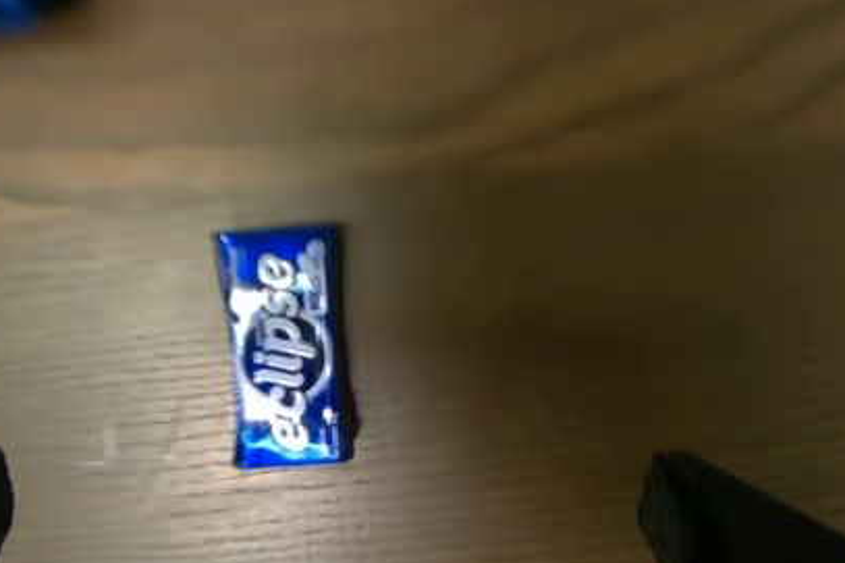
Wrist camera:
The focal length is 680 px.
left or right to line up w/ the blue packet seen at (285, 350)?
left
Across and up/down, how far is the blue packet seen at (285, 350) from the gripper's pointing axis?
left by 1.7 centimetres, down by 5.9 centimetres
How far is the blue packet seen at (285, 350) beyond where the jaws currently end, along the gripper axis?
10.1 centimetres
